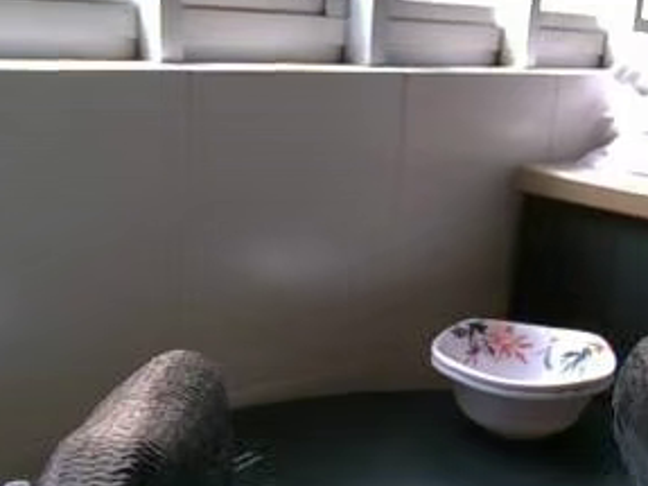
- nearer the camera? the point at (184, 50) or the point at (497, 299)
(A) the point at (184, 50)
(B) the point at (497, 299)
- (A)
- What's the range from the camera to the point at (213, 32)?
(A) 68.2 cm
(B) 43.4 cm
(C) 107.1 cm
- (A)
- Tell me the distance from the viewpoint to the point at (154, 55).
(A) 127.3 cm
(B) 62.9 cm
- (B)
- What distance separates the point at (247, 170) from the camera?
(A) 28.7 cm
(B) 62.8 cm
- (B)
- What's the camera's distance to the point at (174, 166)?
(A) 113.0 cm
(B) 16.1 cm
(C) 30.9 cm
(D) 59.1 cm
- (D)
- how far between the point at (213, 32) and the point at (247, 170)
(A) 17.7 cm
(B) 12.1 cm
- (B)
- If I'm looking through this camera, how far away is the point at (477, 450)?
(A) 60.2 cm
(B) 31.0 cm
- (A)
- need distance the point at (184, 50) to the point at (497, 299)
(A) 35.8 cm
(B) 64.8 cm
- (A)
